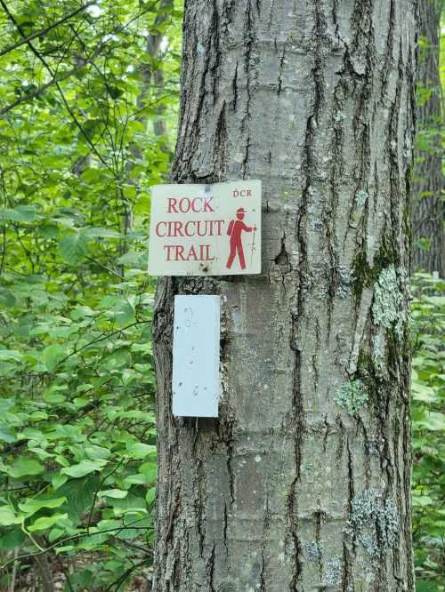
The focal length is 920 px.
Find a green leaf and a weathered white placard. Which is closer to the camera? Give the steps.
Green leaf: pixel (40, 504), depth ≈ 147.5 cm
Weathered white placard: pixel (196, 356), depth ≈ 121.8 cm
Comparison: 121.8 < 147.5
Closer to the camera: weathered white placard
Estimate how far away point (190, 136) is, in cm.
127.3
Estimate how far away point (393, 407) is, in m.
1.243
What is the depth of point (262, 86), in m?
1.227
